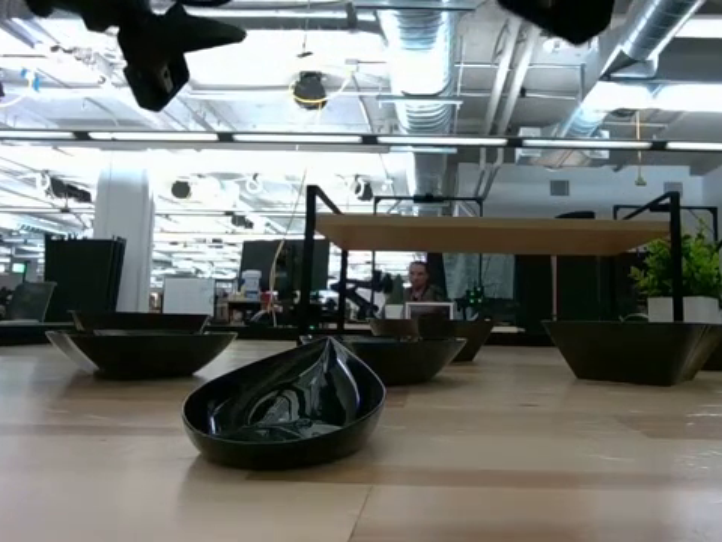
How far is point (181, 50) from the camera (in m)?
0.35
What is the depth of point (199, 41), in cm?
34.9
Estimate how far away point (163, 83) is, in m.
0.41
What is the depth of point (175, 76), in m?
0.42
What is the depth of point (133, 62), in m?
0.37
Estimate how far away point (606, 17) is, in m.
0.23
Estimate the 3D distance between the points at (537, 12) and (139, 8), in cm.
29.2
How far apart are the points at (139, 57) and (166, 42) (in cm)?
3.7
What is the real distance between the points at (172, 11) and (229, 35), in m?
0.06
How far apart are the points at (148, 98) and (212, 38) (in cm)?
8.5
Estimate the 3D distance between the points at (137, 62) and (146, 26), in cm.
2.8
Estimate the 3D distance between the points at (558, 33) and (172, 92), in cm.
32.8
